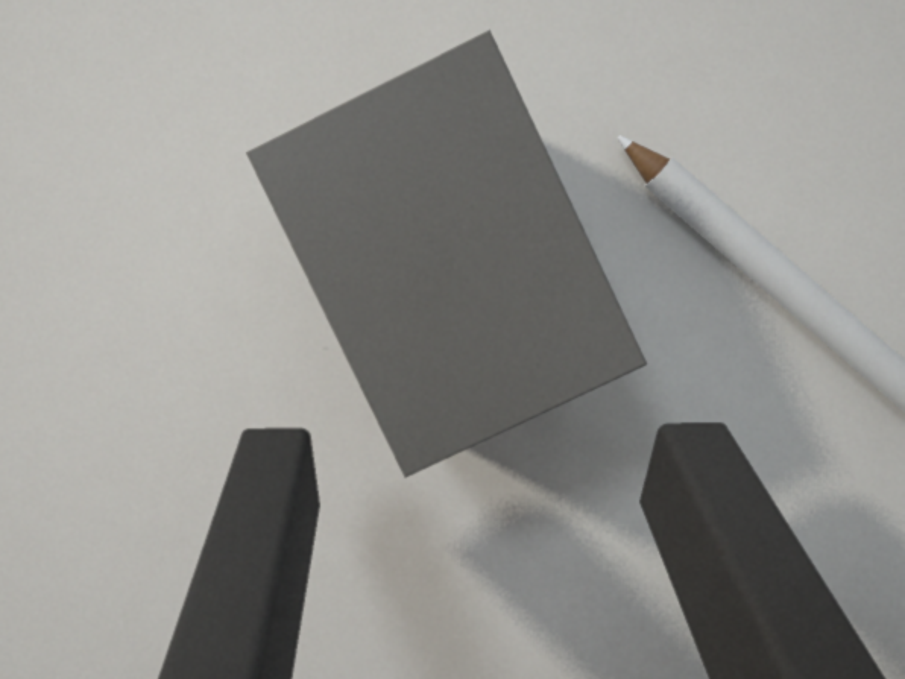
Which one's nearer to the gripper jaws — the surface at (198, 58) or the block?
block

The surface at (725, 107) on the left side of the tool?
nope

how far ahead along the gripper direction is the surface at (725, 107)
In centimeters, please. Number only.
5.6

